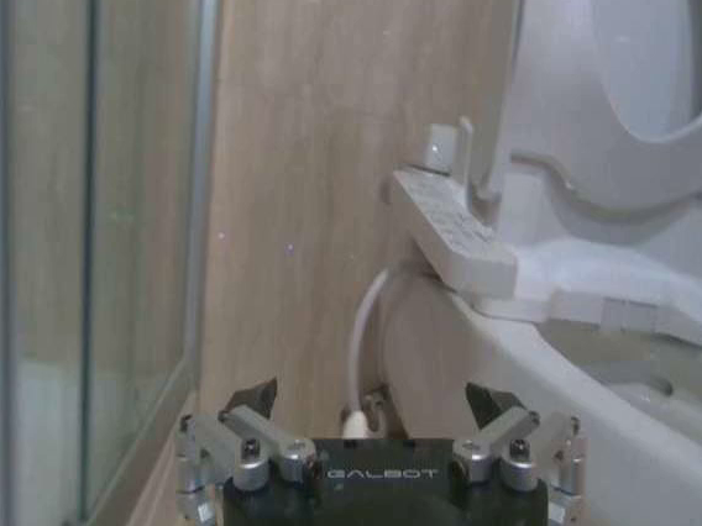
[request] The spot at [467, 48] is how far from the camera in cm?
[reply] 80.6
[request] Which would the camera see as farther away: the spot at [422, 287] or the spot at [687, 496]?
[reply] spot at [422, 287]
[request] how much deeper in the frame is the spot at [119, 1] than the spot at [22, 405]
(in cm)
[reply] 9.6
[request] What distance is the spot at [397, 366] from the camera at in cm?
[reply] 63.7
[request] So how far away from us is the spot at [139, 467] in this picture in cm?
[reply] 62.8
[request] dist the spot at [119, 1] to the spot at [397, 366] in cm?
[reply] 51.8
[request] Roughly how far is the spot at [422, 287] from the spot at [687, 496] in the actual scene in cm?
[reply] 36.7
